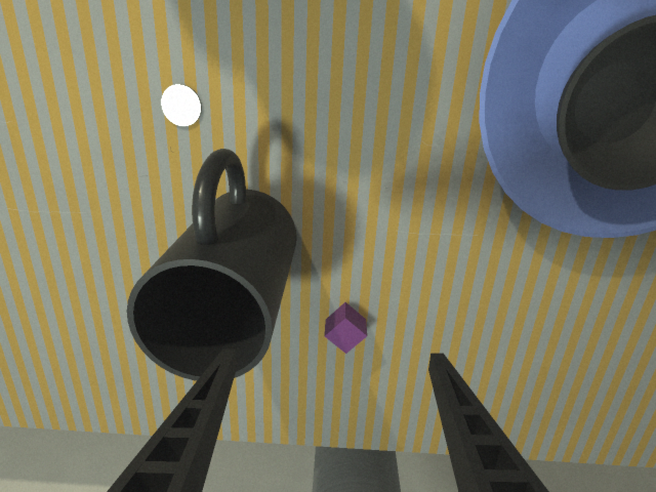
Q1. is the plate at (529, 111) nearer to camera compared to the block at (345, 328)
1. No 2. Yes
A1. 2.

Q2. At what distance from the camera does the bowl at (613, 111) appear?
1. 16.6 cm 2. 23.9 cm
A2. 2.

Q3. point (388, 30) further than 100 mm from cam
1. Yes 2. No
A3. 1.

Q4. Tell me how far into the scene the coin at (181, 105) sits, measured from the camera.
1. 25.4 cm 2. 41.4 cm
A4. 1.

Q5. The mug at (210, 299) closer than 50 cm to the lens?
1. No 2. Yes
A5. 2.

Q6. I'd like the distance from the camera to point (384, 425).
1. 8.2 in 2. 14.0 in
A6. 2.

